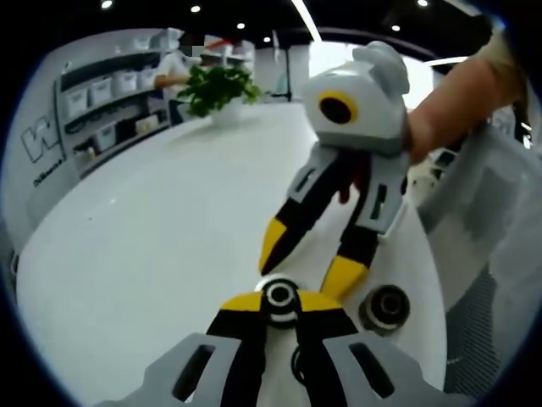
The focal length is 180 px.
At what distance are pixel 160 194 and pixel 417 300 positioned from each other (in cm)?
40.5

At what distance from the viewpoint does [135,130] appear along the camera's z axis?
1.537 m

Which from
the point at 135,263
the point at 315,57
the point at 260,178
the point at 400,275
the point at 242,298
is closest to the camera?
the point at 242,298

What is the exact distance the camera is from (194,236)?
20.0cm

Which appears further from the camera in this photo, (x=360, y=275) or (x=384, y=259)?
(x=384, y=259)

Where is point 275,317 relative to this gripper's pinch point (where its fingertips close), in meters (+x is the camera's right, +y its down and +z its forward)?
(-0.004, 0.017, -0.007)

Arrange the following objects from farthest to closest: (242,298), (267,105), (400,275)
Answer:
(267,105) > (400,275) > (242,298)

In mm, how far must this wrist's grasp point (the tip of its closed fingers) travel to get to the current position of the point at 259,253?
68

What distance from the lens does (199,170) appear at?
0.350m

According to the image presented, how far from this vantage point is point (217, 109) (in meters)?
0.621

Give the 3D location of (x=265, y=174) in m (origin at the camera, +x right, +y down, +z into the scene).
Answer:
(-0.020, -0.061, 0.316)

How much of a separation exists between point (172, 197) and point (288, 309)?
0.263 meters

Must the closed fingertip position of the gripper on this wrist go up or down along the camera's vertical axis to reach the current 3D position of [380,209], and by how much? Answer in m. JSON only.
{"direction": "up", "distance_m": 0.058}

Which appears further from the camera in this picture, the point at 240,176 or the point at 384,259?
the point at 240,176

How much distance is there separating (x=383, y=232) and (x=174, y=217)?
25.1cm

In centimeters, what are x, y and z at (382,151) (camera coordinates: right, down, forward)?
(8.0, -4.3, 11.4)

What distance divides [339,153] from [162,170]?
41.3 cm

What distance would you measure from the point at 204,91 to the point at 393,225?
74.8cm

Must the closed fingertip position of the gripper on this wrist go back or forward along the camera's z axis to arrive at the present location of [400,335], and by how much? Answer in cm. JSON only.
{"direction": "back", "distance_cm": 2.1}

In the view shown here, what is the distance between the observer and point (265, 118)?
2.646 feet

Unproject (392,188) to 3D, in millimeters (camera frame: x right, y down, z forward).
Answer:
(78, -13, 103)

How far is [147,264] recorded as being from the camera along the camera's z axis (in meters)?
0.162

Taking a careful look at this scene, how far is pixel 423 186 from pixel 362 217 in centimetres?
231.8

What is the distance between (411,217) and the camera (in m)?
0.207

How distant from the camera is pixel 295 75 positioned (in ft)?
13.512

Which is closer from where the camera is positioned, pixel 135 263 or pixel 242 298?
pixel 242 298

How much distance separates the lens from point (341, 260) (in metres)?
0.106
